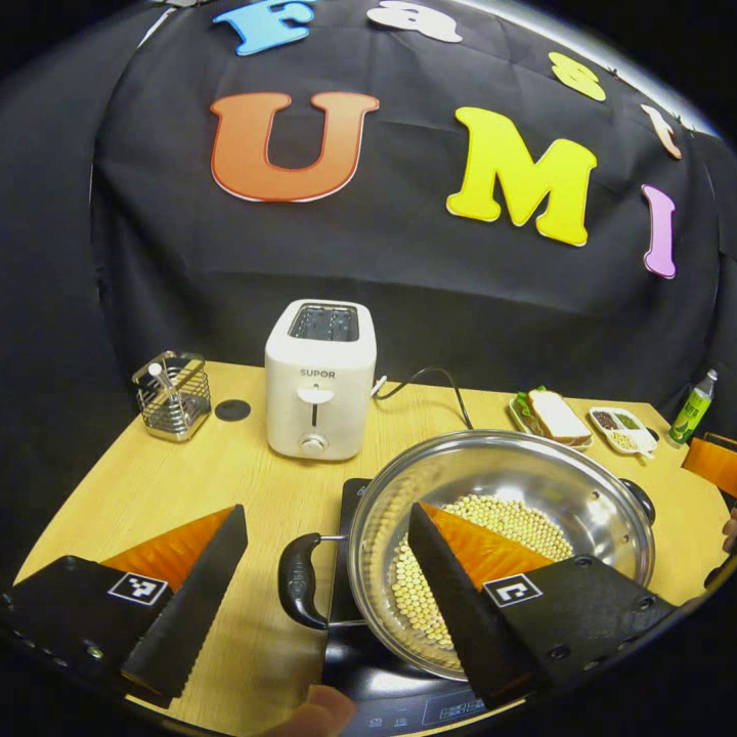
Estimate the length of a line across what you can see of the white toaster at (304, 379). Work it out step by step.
True span ≈ 10.9 cm
Edge pixels: (267, 377), (372, 383)
Span in pixels = sqrt((372 - 267)^2 + (383 - 377)^2) = 105 px
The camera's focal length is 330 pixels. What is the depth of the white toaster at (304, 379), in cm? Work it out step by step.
Depth = focal length * true span / span in pixels = 330 * 10.9 / 105 = 34.3 cm
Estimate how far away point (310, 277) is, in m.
0.562
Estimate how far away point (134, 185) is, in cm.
42.2
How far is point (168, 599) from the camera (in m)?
0.062
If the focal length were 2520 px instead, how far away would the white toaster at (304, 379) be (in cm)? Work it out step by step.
Depth = focal length * true span / span in pixels = 2520 * 10.9 / 105 = 261.6 cm
